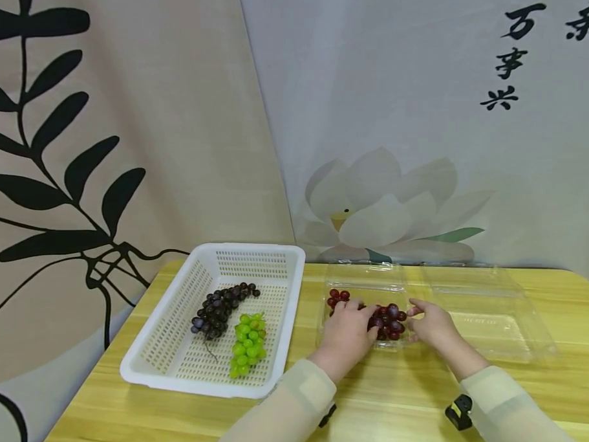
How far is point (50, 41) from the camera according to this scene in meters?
0.452

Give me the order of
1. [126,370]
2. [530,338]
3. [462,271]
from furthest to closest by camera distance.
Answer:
[462,271] → [530,338] → [126,370]

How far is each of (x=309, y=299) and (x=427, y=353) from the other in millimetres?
244

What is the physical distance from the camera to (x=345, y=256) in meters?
0.772

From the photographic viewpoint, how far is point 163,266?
81.3cm

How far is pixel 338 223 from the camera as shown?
27.47 inches

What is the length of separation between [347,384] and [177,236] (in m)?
0.527

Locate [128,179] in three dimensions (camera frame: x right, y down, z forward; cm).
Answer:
(-34.4, -9.5, 63.6)

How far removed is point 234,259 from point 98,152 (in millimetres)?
366

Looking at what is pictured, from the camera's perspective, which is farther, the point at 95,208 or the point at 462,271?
the point at 462,271

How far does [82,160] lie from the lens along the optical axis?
56.7cm

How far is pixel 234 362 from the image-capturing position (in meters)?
0.540

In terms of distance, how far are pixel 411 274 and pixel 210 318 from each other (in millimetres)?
449

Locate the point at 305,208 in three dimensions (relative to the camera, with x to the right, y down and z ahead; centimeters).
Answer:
(2.3, -2.9, 66.7)

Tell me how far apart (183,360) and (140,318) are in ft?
0.621

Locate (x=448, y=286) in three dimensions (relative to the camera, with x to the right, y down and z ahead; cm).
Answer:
(32.8, 15.6, 66.7)

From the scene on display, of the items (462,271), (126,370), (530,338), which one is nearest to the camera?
(126,370)

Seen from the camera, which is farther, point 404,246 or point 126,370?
point 404,246

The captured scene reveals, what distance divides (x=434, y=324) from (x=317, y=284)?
0.842 feet

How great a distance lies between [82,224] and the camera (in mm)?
557

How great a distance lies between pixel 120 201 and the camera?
0.649 meters

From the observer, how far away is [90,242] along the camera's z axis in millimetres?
601
